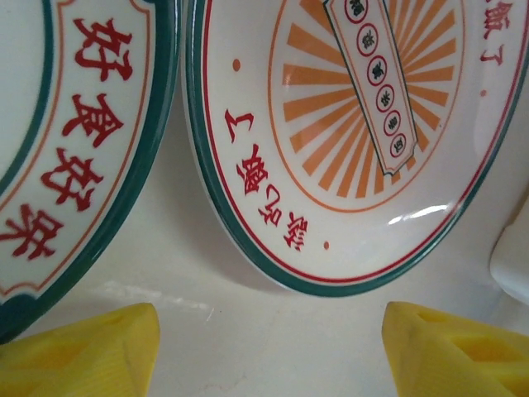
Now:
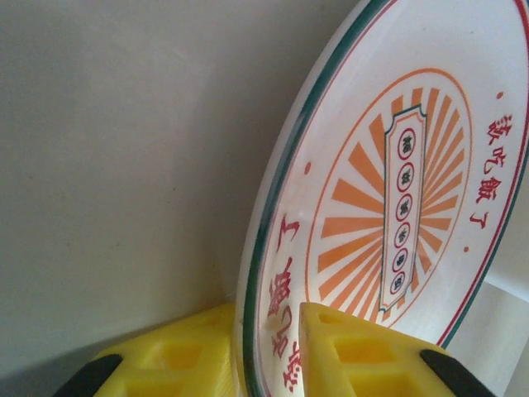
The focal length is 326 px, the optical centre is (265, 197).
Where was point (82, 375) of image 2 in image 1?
on the gripper
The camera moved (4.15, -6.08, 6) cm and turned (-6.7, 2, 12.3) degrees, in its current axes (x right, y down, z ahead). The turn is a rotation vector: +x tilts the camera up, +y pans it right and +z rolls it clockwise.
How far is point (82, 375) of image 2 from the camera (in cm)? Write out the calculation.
Match in image 1: it moves with the camera, so can't triangulate
Estimated depth ≈ 5.8 cm
